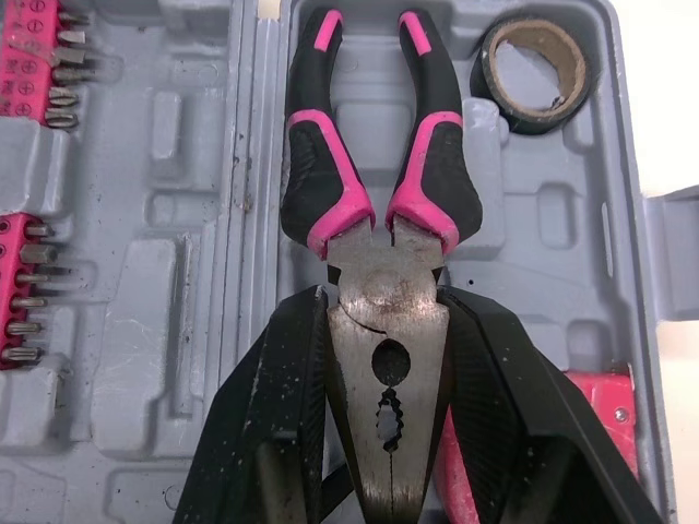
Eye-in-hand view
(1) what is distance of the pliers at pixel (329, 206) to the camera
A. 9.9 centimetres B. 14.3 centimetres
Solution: A. 9.9 centimetres
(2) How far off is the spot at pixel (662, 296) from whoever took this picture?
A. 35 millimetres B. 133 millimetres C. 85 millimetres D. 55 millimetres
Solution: B. 133 millimetres
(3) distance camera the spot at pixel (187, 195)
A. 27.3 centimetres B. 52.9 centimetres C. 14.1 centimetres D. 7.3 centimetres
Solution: C. 14.1 centimetres
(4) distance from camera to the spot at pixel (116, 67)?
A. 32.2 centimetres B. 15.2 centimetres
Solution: B. 15.2 centimetres
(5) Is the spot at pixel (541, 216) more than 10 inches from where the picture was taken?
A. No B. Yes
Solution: A. No
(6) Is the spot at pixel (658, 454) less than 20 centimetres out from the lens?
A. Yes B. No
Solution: A. Yes
